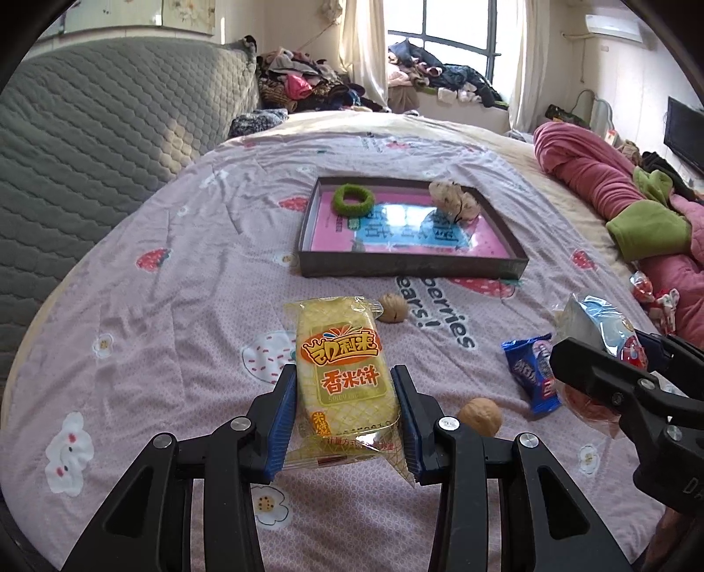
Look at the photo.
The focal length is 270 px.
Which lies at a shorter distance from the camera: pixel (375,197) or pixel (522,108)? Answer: pixel (375,197)
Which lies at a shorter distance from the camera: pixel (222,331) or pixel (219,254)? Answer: pixel (222,331)
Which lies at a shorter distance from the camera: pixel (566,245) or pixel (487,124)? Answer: pixel (566,245)
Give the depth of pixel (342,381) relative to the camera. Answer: about 107 mm
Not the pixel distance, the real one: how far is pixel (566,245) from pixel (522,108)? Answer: about 2804 mm
